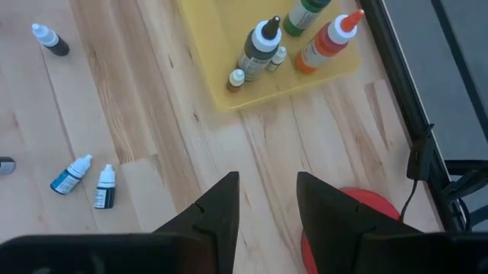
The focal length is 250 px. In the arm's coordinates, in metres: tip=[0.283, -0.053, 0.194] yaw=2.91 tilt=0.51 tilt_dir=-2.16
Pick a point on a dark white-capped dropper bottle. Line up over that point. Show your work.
Dark white-capped dropper bottle: pixel (48, 37)
Spot straight below the gripper: (221, 171)
Error right in the image ≈ -0.189 m
Error up in the image ≈ 0.139 m
Image right, in the arm's axes = (cos(yaw), sin(yaw)) = (cos(2.91), sin(2.91)) = (-0.973, 0.230)
Image up, in the arm's axes = (-sin(yaw), cos(yaw)) = (-0.230, -0.973)
Move = error right * image right + error up * image up = -0.189 * (-0.973, 0.230) + 0.139 * (-0.230, -0.973) = (0.152, -0.179) m
Target = tip + move = (0.283, -0.053) + (0.152, -0.179) = (0.435, -0.232) m
Distance to move = sqrt(0.152^2 + (-0.179)^2) = 0.235 m
Lined up before the move (within 0.02 m)? 0.235 >= 0.02, so no
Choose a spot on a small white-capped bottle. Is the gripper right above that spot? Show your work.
Small white-capped bottle: pixel (73, 173)
Spot straight below the gripper: (221, 171)
Error right in the image ≈ -0.162 m
Error up in the image ≈ -0.003 m
Image right, in the arm's axes = (cos(yaw), sin(yaw)) = (cos(2.91), sin(2.91)) = (-0.973, 0.230)
Image up, in the arm's axes = (-sin(yaw), cos(yaw)) = (-0.230, -0.973)
Move = error right * image right + error up * image up = -0.162 * (-0.973, 0.230) + (-0.003) * (-0.230, -0.973) = (0.158, -0.034) m
Target = tip + move = (0.283, -0.053) + (0.158, -0.034) = (0.441, -0.087) m
Distance to move = sqrt(0.158^2 + (-0.034)^2) = 0.162 m
Lined up (within 0.02 m)? 0.162 >= 0.02, so no
